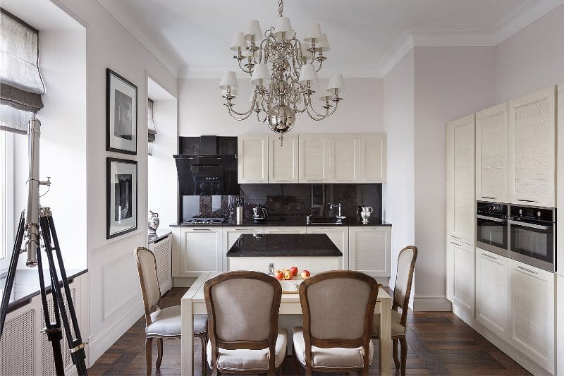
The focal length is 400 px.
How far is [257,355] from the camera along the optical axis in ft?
7.53

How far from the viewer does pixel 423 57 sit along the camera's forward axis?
4426mm

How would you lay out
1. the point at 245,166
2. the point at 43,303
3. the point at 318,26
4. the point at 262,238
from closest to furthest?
the point at 43,303
the point at 318,26
the point at 262,238
the point at 245,166

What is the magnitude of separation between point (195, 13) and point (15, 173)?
7.02ft

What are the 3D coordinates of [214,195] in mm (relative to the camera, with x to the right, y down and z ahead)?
(-976, 102, 5812)

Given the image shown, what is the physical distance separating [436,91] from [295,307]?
3093mm

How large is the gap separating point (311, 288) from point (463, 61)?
136 inches

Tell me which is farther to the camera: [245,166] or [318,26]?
[245,166]

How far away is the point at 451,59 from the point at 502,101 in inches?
27.9

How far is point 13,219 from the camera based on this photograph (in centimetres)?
287

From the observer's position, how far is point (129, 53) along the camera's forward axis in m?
3.95

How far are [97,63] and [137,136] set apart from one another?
99 centimetres

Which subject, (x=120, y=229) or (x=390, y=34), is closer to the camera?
(x=120, y=229)

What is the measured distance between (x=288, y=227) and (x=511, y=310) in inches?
111

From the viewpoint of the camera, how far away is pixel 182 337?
2.49 metres

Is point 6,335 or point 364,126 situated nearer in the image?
point 6,335

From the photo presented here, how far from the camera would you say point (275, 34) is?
2.73 meters

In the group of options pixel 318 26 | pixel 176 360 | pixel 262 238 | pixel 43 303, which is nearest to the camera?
pixel 43 303

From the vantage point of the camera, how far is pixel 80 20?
2945mm

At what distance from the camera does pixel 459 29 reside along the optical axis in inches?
169

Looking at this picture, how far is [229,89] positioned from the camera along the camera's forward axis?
2936 mm

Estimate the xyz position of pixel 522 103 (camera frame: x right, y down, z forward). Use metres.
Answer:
(1.81, -0.64, 3.03)

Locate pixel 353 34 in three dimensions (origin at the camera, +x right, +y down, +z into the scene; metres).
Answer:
(0.79, -1.70, 4.45)
